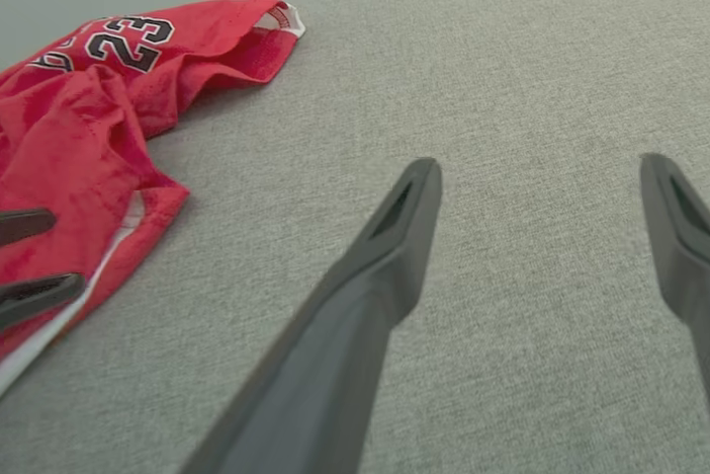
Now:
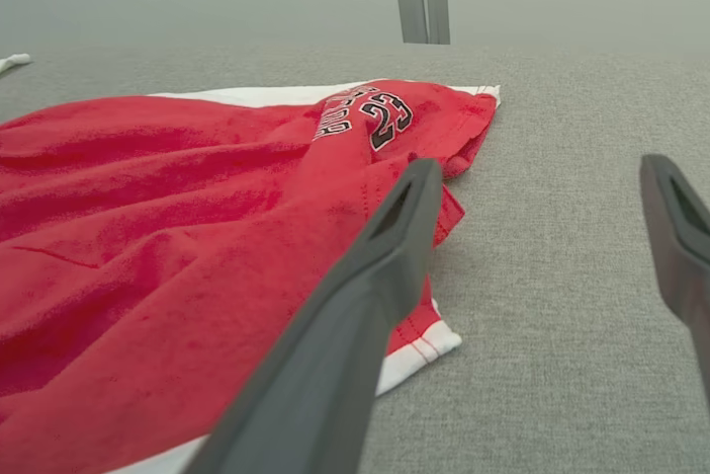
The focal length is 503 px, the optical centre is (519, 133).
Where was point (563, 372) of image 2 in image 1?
hidden
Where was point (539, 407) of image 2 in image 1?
hidden
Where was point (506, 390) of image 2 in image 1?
[321, 276]
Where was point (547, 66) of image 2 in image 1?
out of view
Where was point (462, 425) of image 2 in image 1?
[280, 318]
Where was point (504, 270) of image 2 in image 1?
[314, 175]
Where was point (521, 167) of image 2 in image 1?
[329, 81]
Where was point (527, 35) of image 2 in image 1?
out of view
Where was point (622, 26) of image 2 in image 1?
out of view
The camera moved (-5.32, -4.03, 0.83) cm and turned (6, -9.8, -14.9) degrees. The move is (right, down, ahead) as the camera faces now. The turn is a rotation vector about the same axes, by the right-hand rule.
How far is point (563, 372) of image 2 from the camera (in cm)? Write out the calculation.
Same point in image 1: hidden, so can't triangulate
Depth ≈ 20.1 cm
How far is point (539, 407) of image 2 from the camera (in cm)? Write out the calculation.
Same point in image 1: hidden, so can't triangulate
Depth ≈ 19.0 cm
